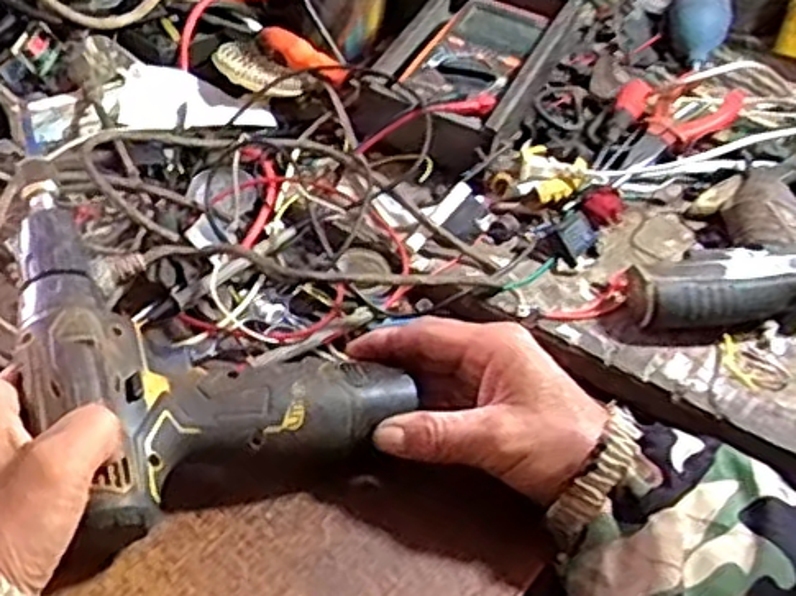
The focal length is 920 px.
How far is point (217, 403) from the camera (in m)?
0.454
